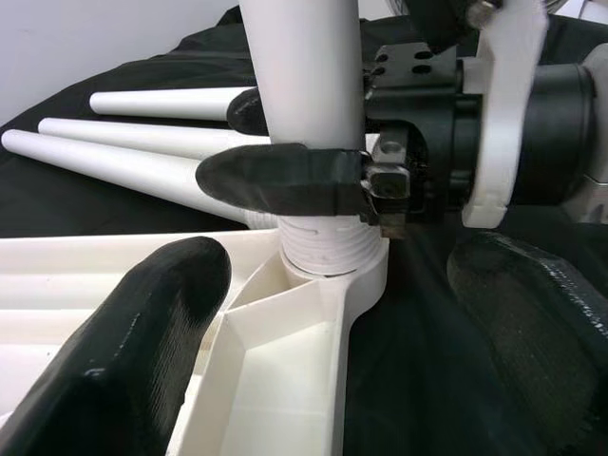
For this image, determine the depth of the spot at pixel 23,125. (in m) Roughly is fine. The spot at pixel 23,125 has a depth from the camera of 0.50 m.
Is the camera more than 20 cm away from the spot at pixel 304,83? No.
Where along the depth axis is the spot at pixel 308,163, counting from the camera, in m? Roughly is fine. From the viewpoint of this photo, the spot at pixel 308,163 is 0.13 m away.
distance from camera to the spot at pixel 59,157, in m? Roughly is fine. Looking through the camera, the spot at pixel 59,157 is about 0.38 m away.
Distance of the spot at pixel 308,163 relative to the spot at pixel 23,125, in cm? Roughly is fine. The spot at pixel 23,125 and the spot at pixel 308,163 are 54 cm apart.
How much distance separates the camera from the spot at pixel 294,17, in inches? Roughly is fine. The camera is separated from the spot at pixel 294,17 by 5 in.
